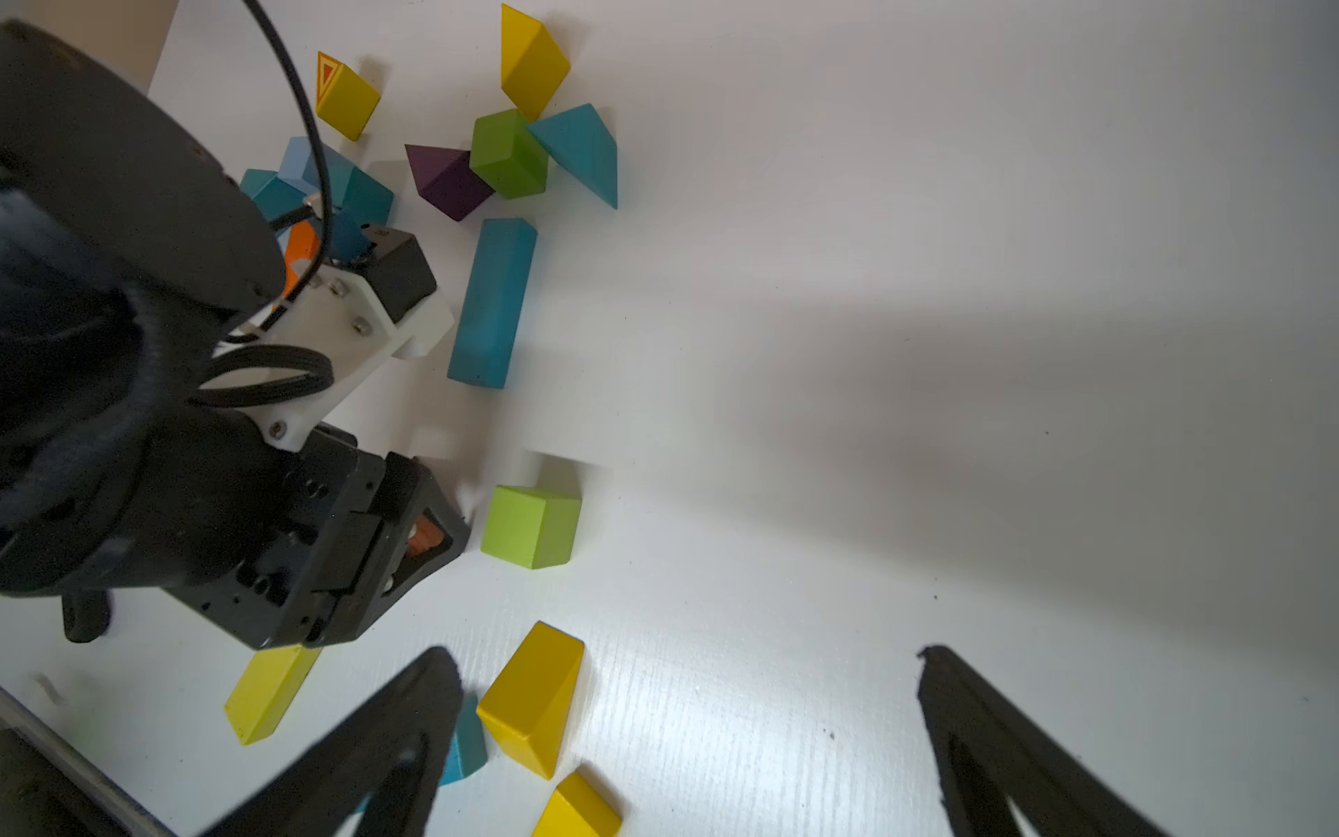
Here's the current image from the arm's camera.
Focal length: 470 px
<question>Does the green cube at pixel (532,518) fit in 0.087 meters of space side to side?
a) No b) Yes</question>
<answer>b)</answer>
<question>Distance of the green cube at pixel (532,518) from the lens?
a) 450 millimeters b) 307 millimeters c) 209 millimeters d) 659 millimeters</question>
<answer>c)</answer>
